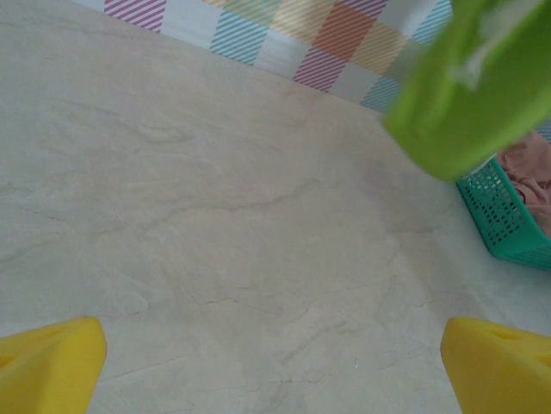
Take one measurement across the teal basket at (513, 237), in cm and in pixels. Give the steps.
Real span ~ 9.9 cm
Edge pixels: (483, 239), (527, 209)
Span in pixels = sqrt((527 - 483)**2 + (239 - 209)**2) = 53 px
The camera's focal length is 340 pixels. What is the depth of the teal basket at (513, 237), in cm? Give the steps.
Distance = focal length * real span / span in pixels = 340 * 9.9 / 53 = 63.5 cm
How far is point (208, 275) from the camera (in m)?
0.363
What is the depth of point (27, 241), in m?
0.304
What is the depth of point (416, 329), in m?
0.451
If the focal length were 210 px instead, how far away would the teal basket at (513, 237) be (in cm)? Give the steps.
Distance = focal length * real span / span in pixels = 210 * 9.9 / 53 = 39.2 cm
